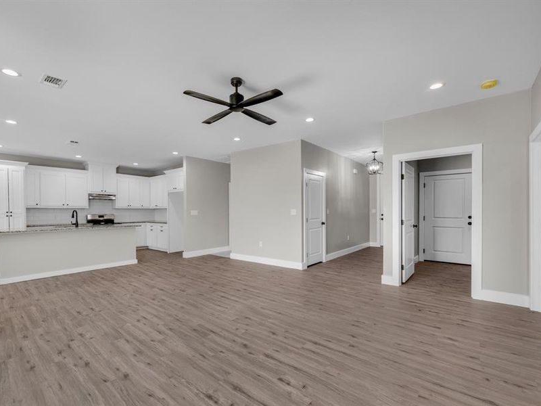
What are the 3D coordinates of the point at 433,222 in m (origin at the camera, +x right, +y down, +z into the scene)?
(3.77, 0.44, 6.11)

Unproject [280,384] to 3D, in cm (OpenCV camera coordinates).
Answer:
(7, 132, 186)

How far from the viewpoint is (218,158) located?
7.26 metres

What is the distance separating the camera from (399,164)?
4.29 meters

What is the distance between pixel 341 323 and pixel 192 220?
5.02 metres

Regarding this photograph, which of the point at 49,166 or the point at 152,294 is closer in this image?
the point at 152,294

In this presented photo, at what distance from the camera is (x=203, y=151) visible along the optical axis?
6410 millimetres

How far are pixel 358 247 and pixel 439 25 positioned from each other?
21.3 ft

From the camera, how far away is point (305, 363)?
212 centimetres

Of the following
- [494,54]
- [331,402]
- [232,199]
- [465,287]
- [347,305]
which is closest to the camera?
[331,402]

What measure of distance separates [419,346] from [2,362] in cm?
365

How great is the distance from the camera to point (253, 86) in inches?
120

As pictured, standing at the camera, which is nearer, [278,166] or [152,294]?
[152,294]

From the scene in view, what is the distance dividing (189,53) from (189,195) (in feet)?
15.7

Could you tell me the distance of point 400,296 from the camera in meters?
3.76

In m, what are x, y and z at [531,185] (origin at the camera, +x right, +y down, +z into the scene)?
(3.16, -0.22, 3.26)

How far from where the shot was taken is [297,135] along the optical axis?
518 centimetres

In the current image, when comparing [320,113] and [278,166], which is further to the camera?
[278,166]

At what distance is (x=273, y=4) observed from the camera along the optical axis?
73.8 inches

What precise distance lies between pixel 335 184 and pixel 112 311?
556 cm

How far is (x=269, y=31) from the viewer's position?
214cm

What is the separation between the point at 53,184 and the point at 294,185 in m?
6.46

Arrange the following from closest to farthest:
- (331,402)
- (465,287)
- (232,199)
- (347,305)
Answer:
(331,402)
(347,305)
(465,287)
(232,199)
